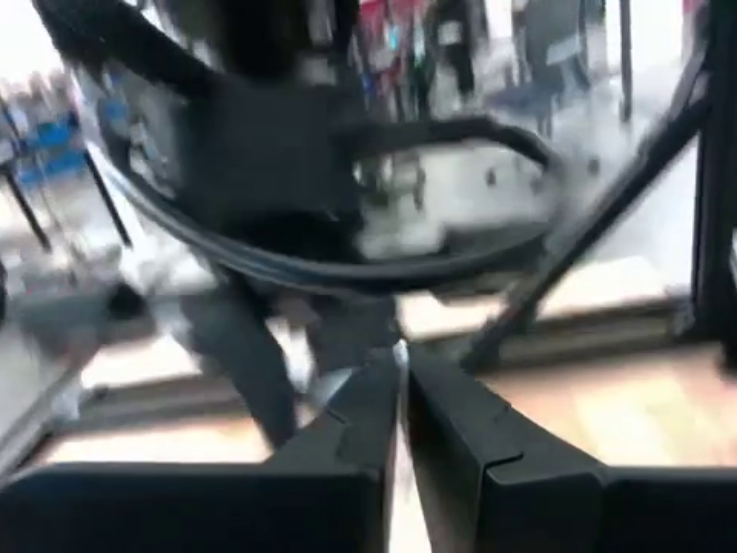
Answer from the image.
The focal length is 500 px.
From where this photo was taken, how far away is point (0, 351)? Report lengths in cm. 286.4 centimeters or so.
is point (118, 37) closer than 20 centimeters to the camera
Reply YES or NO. YES
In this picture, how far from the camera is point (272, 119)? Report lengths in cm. Roughly 12.6 centimeters.
